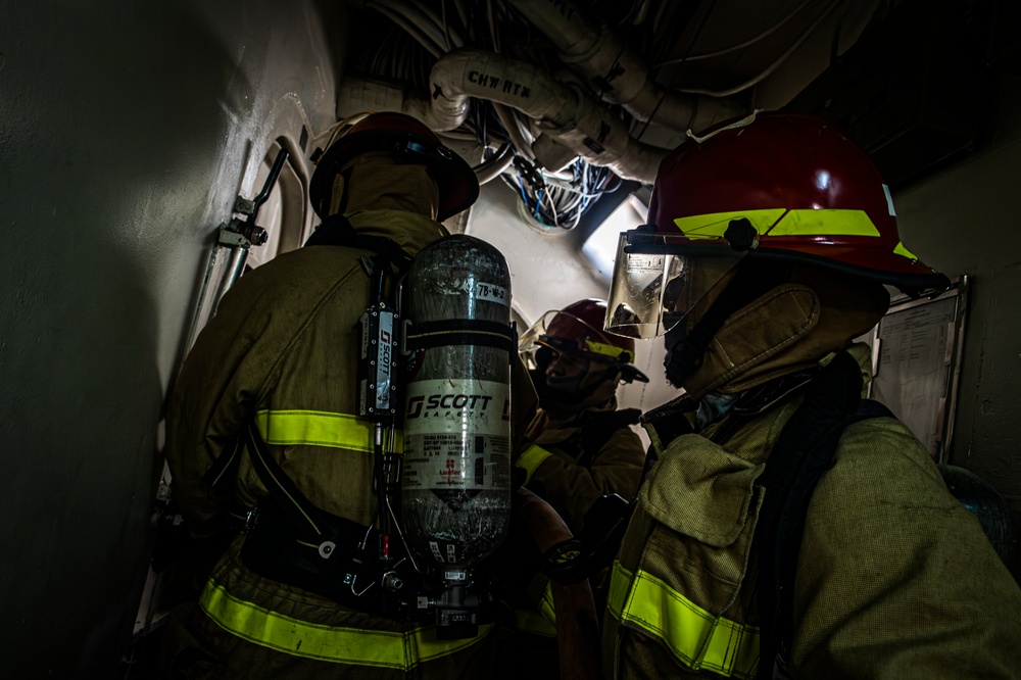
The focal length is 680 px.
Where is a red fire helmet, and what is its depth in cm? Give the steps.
Pixel: (759, 219)
Edge pixels: (618, 252), (887, 188)
Size in pixels = √((887 - 618)² + (252 - 188)²) = 277 px
True size ≈ 31.3 cm
Distance = focal length × true size / size in pixels = 680 × 31.3 / 277 = 76.8 cm
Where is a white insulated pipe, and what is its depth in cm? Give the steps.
Pixel: (521, 95)
Edge pixels: (349, 77), (665, 150)
Size in pixels = √((665 - 349)² + (150 - 77)²) = 324 px
True size ≈ 76.7 cm
Distance = focal length × true size / size in pixels = 680 × 76.7 / 324 = 161.0 cm
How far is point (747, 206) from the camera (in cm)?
76.3
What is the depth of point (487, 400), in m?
0.78
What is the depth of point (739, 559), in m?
0.61
